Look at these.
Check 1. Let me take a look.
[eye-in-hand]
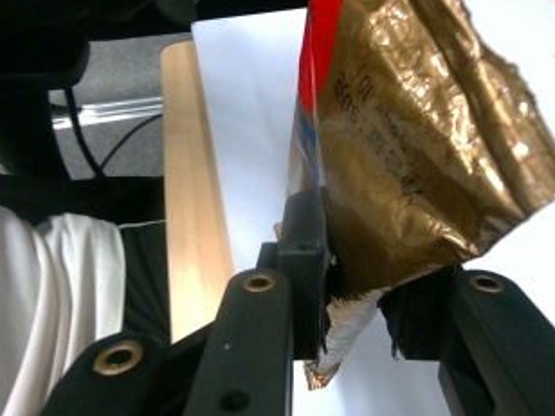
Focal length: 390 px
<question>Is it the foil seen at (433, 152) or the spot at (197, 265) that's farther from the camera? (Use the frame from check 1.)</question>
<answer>Between the foil seen at (433, 152) and the spot at (197, 265), the object deeper in the scene is the spot at (197, 265).</answer>
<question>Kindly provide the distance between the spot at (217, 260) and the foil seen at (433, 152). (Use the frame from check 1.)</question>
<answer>From the spot at (217, 260) to the foil seen at (433, 152) it is 28.9 centimetres.</answer>
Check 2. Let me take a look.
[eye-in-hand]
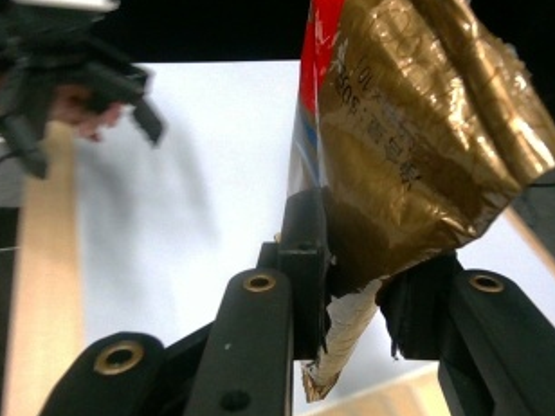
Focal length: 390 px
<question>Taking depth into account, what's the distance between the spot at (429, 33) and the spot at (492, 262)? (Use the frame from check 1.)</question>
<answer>The direct distance between the spot at (429, 33) and the spot at (492, 262) works out to 29.1 centimetres.</answer>
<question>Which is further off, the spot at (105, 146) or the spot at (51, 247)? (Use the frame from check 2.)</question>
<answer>Of the spot at (105, 146) and the spot at (51, 247), the more distant from the viewpoint is the spot at (105, 146).</answer>
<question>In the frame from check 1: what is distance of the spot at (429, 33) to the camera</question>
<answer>From the lens, the spot at (429, 33) is about 5.7 centimetres away.</answer>
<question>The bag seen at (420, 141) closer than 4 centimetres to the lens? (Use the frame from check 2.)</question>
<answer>No</answer>
